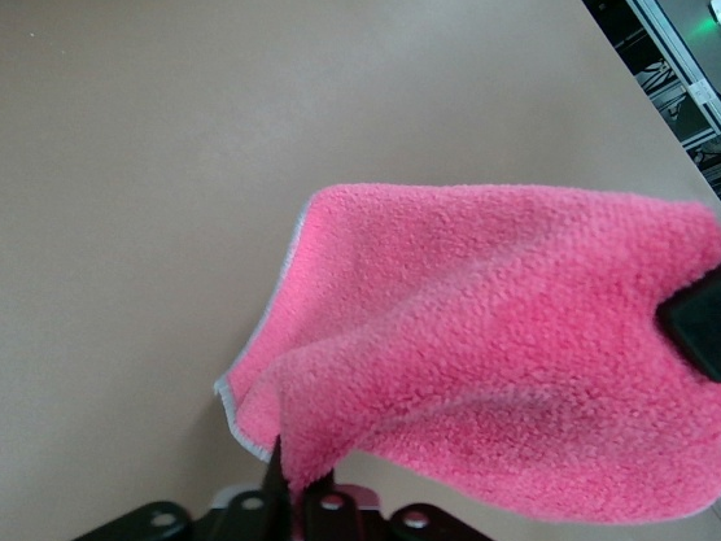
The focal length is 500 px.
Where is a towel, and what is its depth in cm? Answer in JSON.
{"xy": [463, 334], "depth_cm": 12.6}
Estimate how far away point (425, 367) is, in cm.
12.8
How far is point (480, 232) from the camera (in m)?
0.141
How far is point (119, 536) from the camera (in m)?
0.103
